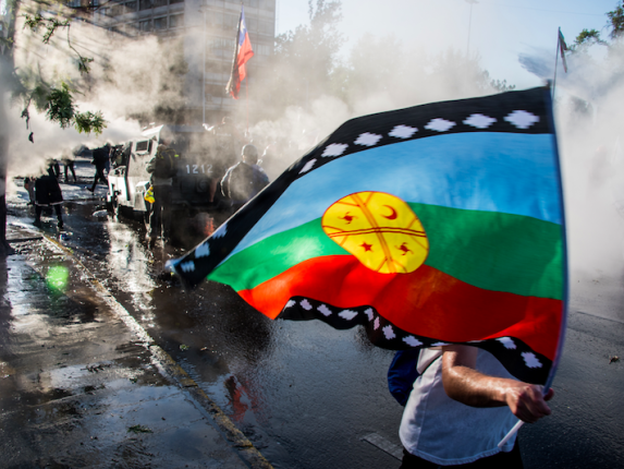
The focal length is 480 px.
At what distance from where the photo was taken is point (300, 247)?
6.23ft

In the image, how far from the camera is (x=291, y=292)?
1920mm

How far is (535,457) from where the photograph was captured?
3079 millimetres

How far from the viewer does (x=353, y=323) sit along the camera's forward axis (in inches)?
71.5

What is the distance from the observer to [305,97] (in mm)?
38403

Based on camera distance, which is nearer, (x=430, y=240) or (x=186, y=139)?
(x=430, y=240)

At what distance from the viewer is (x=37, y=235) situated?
986 cm

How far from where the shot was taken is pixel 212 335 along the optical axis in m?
5.02

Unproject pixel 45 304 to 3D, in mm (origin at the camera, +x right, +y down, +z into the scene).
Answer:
(-3151, 829, 5557)

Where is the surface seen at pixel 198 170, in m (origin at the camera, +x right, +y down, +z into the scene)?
(-2.96, -1.67, 12.39)

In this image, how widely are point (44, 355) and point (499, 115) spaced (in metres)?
4.22

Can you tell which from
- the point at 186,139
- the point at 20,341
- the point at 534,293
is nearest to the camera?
the point at 534,293

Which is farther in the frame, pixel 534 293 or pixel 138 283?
pixel 138 283

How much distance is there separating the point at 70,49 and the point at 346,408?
306 inches

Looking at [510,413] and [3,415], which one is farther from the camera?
[3,415]

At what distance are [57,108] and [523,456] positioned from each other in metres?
7.60

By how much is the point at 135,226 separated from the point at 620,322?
1031 cm

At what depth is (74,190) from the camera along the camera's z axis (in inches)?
745

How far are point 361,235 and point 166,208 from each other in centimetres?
859

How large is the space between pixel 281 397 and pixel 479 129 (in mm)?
2782

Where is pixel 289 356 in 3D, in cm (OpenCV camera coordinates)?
(-22, 116, 456)

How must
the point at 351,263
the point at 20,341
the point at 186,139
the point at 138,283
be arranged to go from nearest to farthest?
the point at 351,263 → the point at 20,341 → the point at 138,283 → the point at 186,139

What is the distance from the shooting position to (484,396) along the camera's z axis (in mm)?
1422
